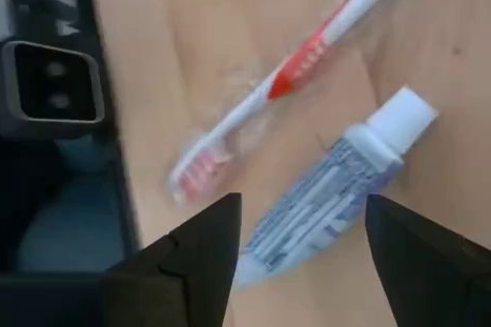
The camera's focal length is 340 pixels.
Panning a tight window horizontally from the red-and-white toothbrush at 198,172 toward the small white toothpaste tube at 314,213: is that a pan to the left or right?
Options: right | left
right
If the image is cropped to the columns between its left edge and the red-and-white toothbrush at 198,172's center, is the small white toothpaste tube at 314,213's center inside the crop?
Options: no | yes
no
